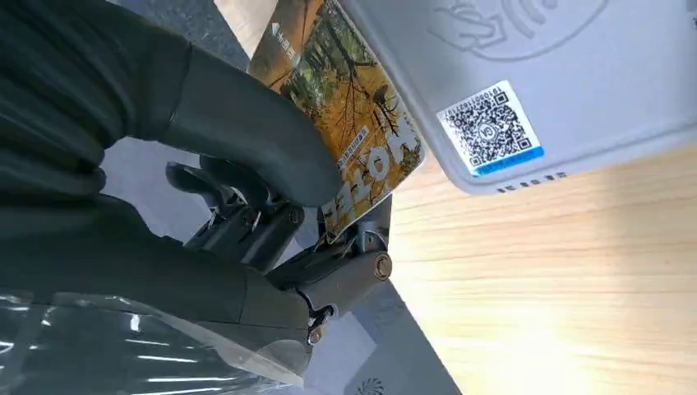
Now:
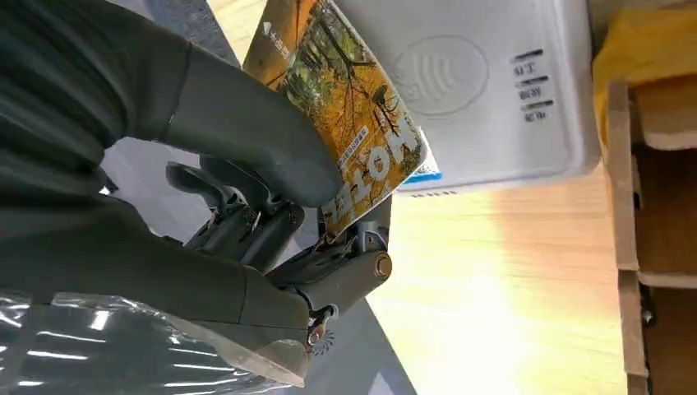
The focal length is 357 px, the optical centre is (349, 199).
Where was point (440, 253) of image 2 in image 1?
[526, 272]
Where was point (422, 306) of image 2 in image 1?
[503, 344]
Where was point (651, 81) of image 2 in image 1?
out of view
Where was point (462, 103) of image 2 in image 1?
[579, 26]
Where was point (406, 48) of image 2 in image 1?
out of view
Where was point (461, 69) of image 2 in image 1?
out of view
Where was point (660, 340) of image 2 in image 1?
out of view
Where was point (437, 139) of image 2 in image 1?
[537, 94]
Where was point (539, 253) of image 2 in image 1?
[682, 256]
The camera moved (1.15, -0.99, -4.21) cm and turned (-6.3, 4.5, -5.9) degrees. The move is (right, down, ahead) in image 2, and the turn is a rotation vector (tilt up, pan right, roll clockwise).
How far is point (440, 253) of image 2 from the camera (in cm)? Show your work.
In image 1: (526, 272)
Lens distortion: small
With the camera's turn undone = (526, 272) rotated by (6.3, -4.5, 5.9) degrees = (484, 246)
Shift in x = 484 − 440 = 44 px
Pixels from centre = 484 − 349 = 135 px
Depth = (focal length × move right − pixels from centre × move ahead) / shift = (357 × 1.15 − 135 × (-4.21)) / 44 = (410.55 − (-568.35)) / 44 = 978.9 / 44 = 22.2 cm
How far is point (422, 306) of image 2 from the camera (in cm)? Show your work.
In image 1: (503, 344)
Lens distortion: small
With the camera's turn undone = (503, 344) rotated by (6.3, -4.5, 5.9) degrees = (453, 309)
Shift in x = 453 − 422 = 31 px
Pixels from centre = 453 − 349 = 104 px
Depth = (focal length × move right − pixels from centre × move ahead) / shift = (357 × 1.15 − 104 × (-4.21)) / 31 = (410.55 − (-437.84)) / 31 = 848.39 / 31 = 27.4 cm
